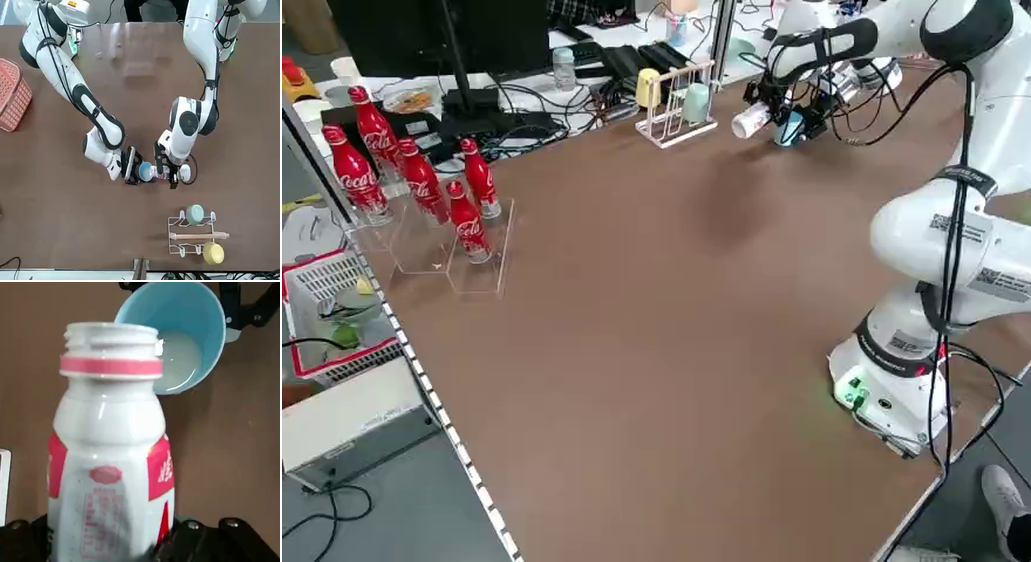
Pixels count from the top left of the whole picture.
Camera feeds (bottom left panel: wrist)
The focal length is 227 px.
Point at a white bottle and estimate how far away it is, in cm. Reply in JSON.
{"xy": [111, 456], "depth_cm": 7.6}
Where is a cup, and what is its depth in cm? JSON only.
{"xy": [183, 340], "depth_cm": 21.3}
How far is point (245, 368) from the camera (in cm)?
21.7
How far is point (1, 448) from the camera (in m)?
0.272
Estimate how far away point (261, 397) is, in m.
0.215
